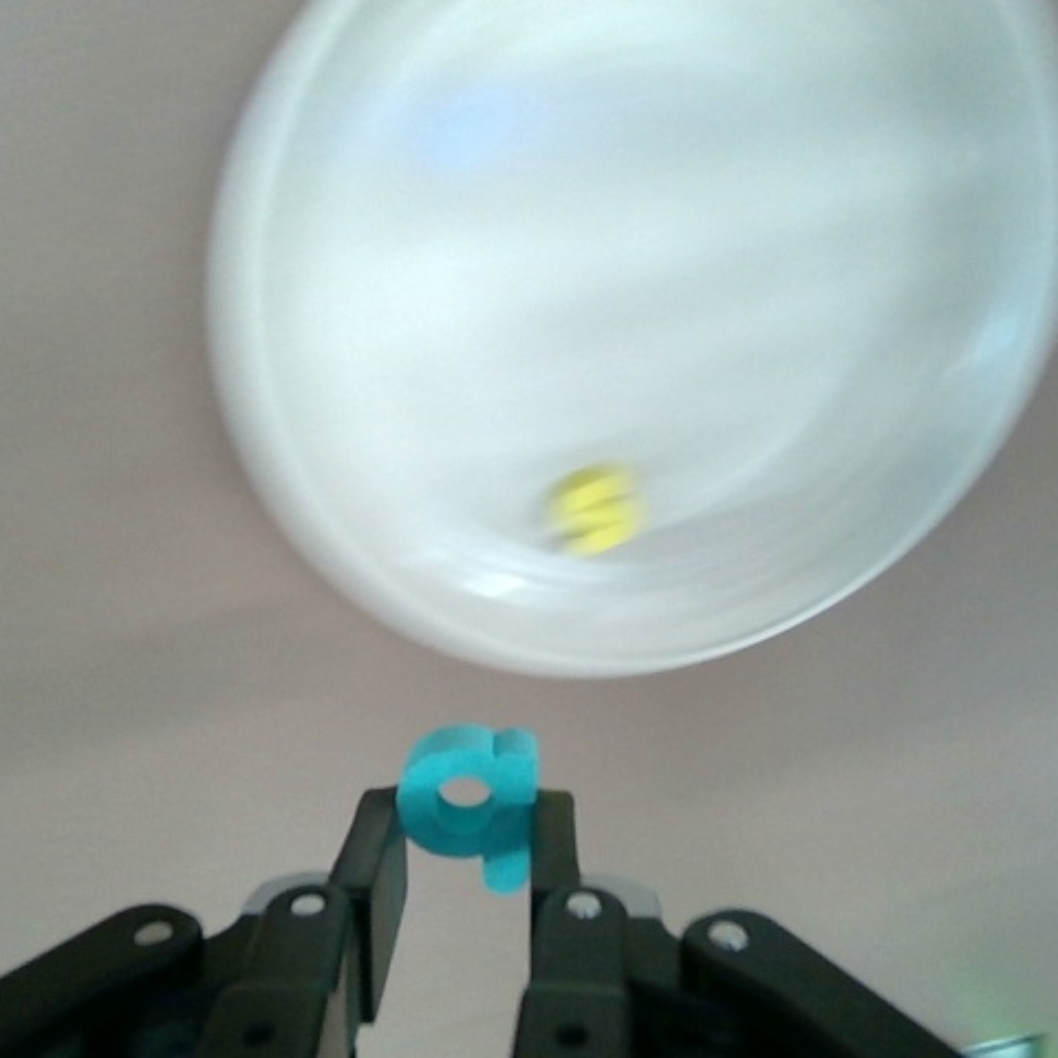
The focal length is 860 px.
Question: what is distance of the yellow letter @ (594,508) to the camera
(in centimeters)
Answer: 24.1

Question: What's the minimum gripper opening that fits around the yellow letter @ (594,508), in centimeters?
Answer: 2.7

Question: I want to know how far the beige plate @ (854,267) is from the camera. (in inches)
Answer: 8.7

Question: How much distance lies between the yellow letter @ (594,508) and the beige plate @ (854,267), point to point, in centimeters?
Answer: 9.3

